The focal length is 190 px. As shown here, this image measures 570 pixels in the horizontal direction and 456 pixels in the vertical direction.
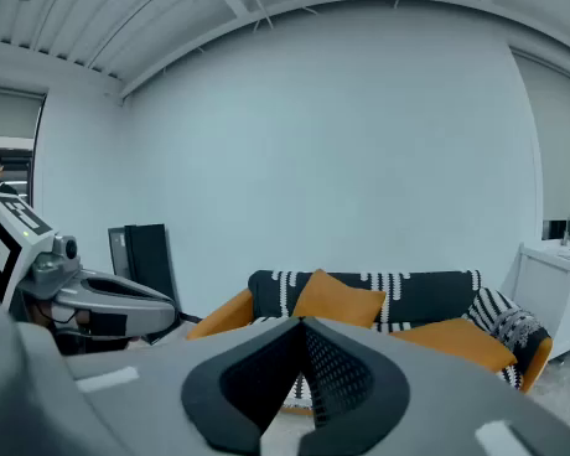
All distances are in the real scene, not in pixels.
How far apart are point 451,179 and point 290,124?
1.118 m

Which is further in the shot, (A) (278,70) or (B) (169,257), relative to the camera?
(B) (169,257)

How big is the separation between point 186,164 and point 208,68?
95.1 cm

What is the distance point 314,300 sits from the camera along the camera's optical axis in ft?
3.145

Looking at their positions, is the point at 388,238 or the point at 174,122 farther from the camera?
the point at 174,122

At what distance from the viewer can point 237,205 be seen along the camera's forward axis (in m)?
1.401

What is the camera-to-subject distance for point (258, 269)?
1.375m

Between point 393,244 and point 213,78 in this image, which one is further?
point 213,78

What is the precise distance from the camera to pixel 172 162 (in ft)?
5.333

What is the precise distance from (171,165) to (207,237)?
2.650ft

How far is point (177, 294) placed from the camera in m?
1.698

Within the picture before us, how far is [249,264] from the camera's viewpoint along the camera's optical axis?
139.6cm

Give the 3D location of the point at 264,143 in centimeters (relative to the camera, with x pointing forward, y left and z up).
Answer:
(129.3, 15.4, 60.9)

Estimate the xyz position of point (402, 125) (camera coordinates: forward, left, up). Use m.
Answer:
(0.964, -0.719, 0.654)

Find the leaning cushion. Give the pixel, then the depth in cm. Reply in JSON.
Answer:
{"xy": [341, 298], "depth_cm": 85.3}

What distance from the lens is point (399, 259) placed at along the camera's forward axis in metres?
1.037

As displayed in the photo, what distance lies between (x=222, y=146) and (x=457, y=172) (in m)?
1.683

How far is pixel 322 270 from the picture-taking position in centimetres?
118.0

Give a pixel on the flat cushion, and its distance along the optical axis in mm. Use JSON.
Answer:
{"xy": [455, 341], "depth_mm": 545}
